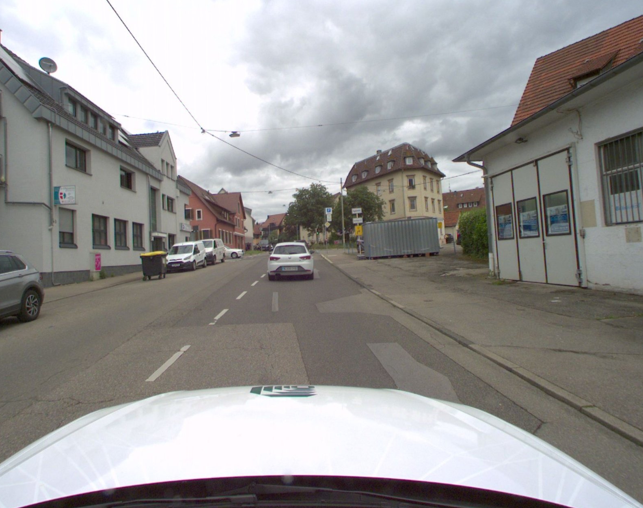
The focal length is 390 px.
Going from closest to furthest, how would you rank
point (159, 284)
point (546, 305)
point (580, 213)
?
point (546, 305), point (580, 213), point (159, 284)

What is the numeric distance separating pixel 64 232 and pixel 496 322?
59.0 ft

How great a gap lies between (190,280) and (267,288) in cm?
526

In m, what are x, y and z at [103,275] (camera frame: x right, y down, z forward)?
(-11.39, 1.14, 19.36)

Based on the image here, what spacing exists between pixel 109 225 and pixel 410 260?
659 inches

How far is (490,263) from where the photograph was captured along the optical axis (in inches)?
531

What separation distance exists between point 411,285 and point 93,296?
406 inches

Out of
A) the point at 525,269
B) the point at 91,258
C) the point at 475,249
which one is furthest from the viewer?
the point at 475,249

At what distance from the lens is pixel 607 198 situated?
920 cm

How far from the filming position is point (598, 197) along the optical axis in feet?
30.4

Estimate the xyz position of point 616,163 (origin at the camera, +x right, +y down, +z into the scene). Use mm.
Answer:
(6120, -1905, 8996)

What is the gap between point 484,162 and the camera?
45.1ft

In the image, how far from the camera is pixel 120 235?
22.5 meters

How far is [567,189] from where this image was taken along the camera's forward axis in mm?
9954

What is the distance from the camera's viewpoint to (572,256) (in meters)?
10.0

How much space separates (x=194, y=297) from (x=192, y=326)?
4026 millimetres

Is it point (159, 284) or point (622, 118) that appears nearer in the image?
point (622, 118)

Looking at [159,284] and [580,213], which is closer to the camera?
[580,213]

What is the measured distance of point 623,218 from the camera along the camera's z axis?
8854 mm

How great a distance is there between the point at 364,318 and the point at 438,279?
21.3 feet

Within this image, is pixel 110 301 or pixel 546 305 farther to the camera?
pixel 110 301

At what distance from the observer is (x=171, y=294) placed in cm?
1171

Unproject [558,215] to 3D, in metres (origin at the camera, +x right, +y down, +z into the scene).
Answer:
(5.72, -0.97, 10.38)
